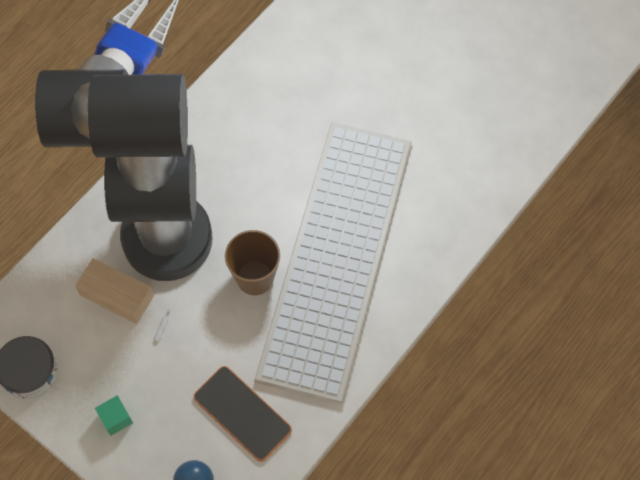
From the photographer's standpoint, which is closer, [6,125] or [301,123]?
[301,123]

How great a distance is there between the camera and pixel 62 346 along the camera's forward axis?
68.04 inches

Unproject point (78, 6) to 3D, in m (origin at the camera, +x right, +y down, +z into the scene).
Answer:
(-0.589, -0.570, 2.895)

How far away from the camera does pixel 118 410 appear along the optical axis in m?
1.654

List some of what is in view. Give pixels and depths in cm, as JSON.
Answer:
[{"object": "block", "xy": [114, 290], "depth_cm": 171.9}, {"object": "cube", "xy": [113, 415], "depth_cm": 165.1}]

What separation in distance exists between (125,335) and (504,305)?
1106mm

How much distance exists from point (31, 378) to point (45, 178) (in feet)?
3.659

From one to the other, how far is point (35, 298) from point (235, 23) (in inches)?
51.04

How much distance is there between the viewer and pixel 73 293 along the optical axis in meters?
1.760

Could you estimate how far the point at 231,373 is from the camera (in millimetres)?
1706

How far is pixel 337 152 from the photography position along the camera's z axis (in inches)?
72.26

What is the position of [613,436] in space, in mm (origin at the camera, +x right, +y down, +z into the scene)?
(616, 412, 2489)

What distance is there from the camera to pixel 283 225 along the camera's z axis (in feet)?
5.923

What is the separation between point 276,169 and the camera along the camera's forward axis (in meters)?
1.842

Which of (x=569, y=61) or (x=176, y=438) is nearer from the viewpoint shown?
(x=176, y=438)

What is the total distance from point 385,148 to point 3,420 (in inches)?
44.67

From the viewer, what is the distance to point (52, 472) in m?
2.452

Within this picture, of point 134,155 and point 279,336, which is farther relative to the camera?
point 279,336
